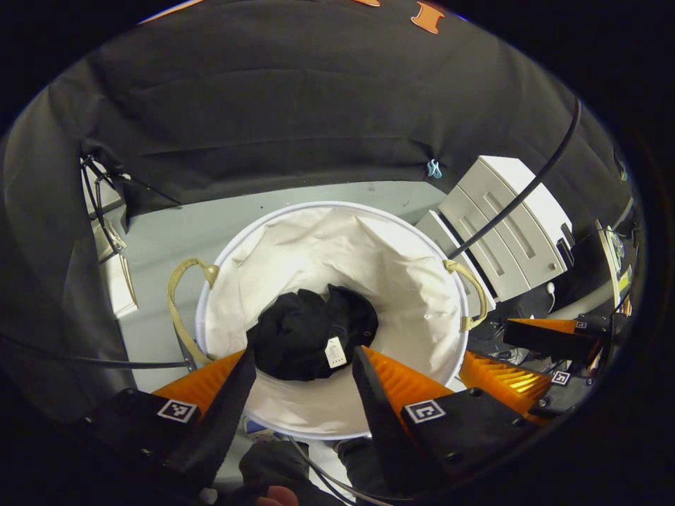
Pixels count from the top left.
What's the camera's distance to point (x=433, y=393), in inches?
It's about 3.3 inches away.
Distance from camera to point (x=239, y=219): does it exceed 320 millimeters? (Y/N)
Y
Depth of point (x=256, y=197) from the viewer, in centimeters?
Depth: 85.5 centimeters.
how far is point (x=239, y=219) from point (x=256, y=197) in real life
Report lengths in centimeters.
Looks like 13.9 centimeters.
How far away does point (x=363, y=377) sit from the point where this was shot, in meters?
I'd say 0.113 meters.
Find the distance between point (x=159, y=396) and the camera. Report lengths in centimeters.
The depth is 5.8 centimeters.
